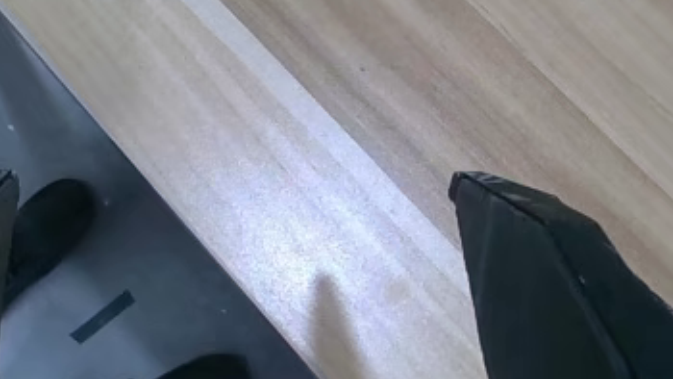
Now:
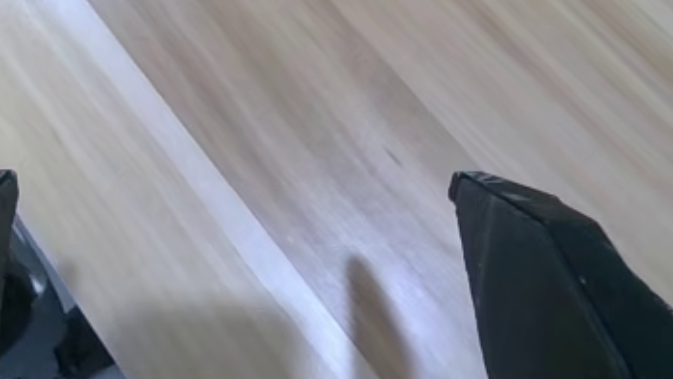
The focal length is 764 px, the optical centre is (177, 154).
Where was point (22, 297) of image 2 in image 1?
out of view
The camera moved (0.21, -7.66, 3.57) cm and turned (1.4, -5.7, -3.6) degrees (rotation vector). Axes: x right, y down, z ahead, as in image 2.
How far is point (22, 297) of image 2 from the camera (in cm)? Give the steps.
Match in image 1: out of view, so can't triangulate
Depth by eye ≈ 49.7 cm
